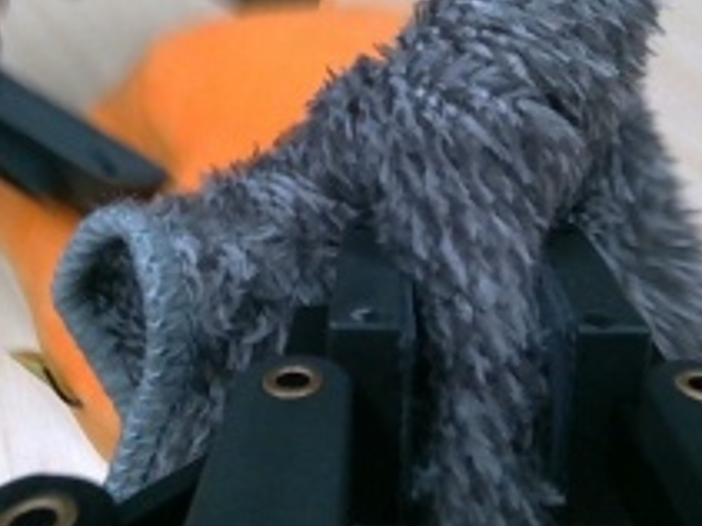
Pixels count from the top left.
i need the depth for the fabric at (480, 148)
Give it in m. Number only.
0.083
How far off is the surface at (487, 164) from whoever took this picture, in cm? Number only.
8.3
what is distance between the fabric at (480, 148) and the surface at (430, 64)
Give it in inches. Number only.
0.5
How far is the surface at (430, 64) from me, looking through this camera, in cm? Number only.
8.9
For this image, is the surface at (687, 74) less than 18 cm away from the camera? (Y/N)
N.
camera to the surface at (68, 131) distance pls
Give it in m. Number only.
0.130
